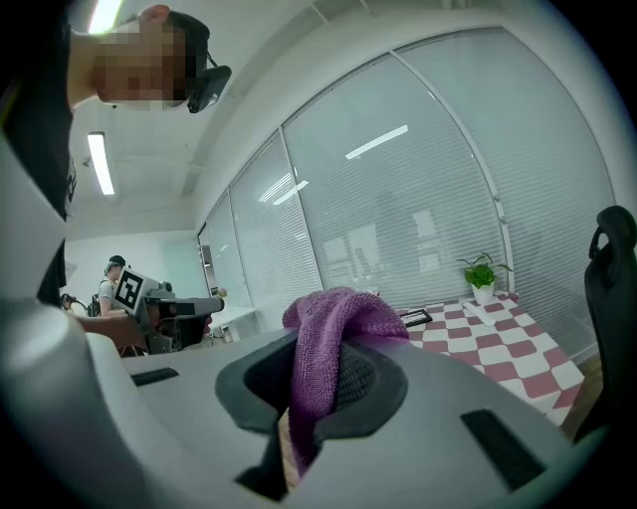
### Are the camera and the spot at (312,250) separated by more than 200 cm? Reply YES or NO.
NO

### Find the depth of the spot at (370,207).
Approx. 81.4 cm

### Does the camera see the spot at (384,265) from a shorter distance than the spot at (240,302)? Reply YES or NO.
YES

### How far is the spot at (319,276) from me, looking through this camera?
Approx. 105.1 cm

